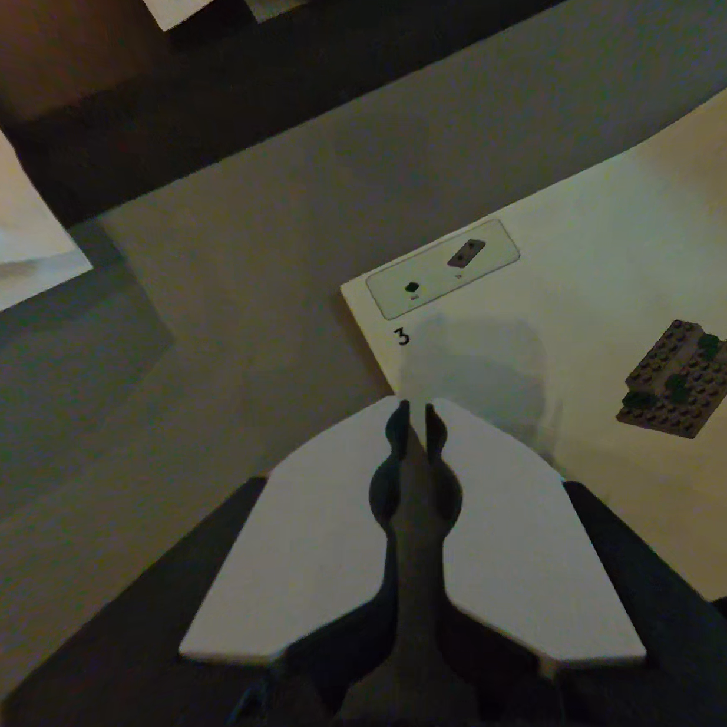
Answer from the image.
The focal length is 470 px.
Give me the range from the camera to point x=29, y=532. I need it in inches. 6.4 inches, roughly.
Give me the range from the camera to the open instruction booklet at x=652, y=299. I need it in inches. 6.5 inches, roughly.
Give me the range from the camera to the grey plate build at x=694, y=379. I need it in inches. 6.0 inches, roughly.
Give me the range from the camera to point x=260, y=432. I need it in inches. 6.5 inches, roughly.
